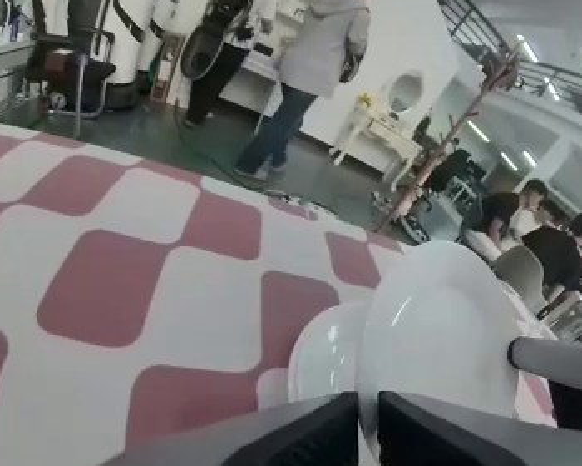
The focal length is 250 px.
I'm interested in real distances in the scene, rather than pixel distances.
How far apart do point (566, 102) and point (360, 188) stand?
4.487 metres

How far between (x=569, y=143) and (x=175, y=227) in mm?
4866

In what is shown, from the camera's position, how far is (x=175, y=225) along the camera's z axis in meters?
0.208

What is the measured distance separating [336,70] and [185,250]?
1.932m

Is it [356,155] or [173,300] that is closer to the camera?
[173,300]

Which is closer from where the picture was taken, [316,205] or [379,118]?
[316,205]

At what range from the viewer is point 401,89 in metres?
3.054

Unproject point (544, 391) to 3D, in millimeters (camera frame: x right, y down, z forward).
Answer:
(354, 226, 195)

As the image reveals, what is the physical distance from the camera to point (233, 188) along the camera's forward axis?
0.940 ft

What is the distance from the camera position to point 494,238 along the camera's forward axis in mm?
1727

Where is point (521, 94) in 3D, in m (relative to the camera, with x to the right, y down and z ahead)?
(4.008, -2.873, 3.224)

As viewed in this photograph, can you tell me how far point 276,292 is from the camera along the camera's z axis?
0.194 m

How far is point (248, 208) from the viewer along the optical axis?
0.268 m

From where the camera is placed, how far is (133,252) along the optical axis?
0.568 feet

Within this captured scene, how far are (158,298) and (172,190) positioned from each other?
0.398 ft

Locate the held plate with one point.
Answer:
[446, 327]

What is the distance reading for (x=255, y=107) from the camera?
3185mm

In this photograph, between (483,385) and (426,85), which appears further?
(426,85)
